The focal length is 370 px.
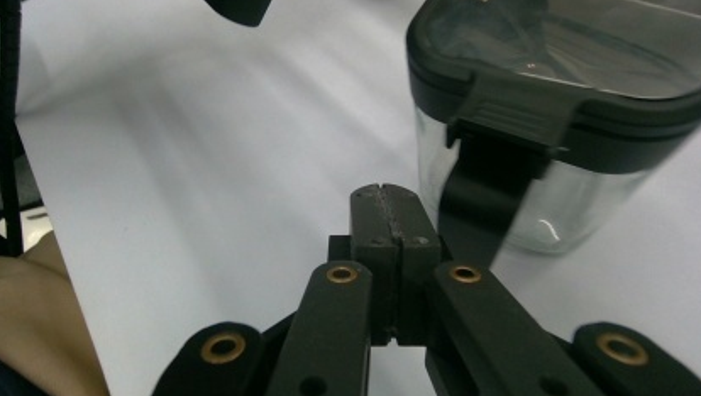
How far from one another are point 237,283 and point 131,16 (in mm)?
272

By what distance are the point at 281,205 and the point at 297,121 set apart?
0.055 metres

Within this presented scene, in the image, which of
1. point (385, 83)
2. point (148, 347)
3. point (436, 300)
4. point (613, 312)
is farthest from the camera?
point (385, 83)

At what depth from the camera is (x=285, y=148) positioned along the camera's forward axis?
0.206m

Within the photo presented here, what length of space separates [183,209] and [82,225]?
2.55 inches

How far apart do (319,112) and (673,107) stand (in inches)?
6.44

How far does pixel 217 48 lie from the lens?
0.263m

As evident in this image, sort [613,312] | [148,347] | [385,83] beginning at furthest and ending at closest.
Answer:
[385,83]
[148,347]
[613,312]

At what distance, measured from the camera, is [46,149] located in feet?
0.820

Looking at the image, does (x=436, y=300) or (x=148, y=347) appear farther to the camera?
(x=148, y=347)

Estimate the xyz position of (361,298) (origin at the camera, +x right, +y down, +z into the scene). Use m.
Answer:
(0.002, 0.017, 0.063)

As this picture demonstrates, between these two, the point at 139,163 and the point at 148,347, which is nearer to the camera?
the point at 148,347

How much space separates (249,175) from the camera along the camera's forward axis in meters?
0.202

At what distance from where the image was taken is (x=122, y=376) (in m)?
0.163

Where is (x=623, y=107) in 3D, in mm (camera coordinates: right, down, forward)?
(62, -21, 83)

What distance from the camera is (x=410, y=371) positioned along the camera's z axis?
5.48 inches

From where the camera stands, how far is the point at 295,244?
0.176 meters

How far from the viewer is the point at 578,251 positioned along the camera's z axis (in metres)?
0.147

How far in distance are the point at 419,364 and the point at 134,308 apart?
5.38 inches

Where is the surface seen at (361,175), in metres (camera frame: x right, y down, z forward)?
(0.006, -0.012, 0.187)

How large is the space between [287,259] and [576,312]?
12.1 centimetres

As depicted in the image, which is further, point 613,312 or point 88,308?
point 88,308

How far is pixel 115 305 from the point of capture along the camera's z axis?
18.1 cm
